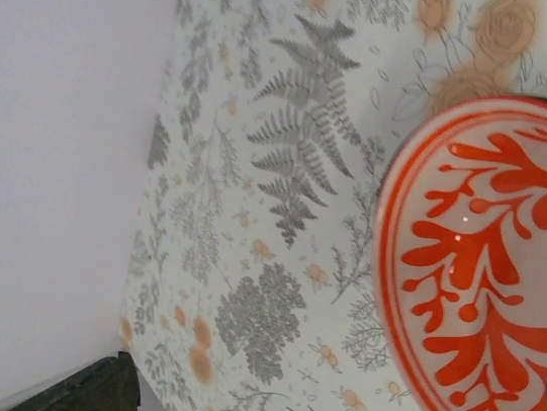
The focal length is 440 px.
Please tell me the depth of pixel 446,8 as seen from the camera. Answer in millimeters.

211 millimeters.

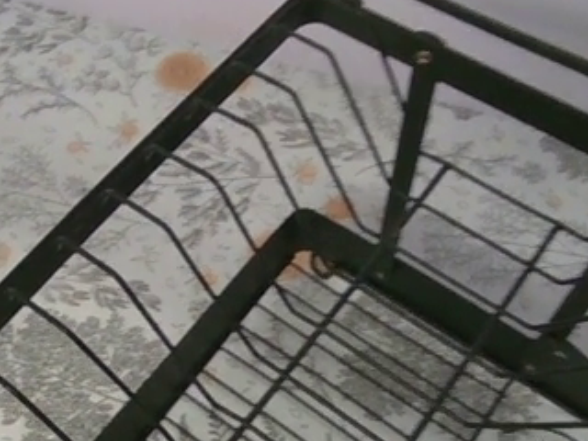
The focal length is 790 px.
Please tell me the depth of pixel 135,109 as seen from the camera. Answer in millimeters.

598 millimeters.

